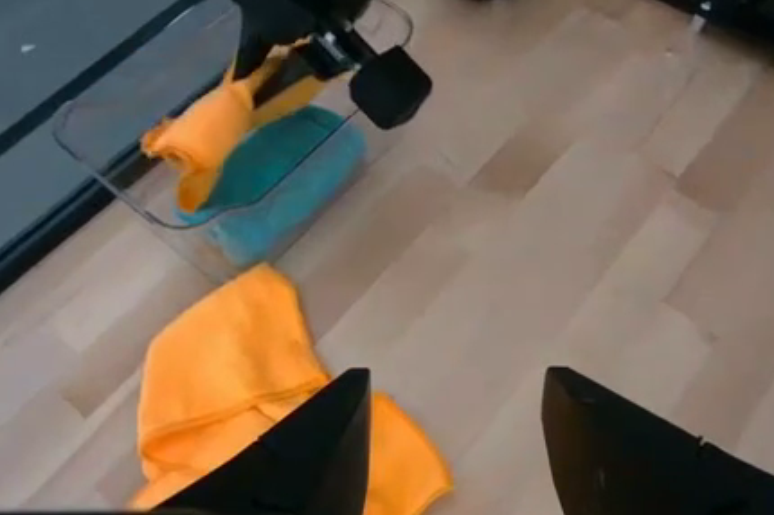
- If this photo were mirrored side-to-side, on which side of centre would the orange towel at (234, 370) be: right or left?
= right
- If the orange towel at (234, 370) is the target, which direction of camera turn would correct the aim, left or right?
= left
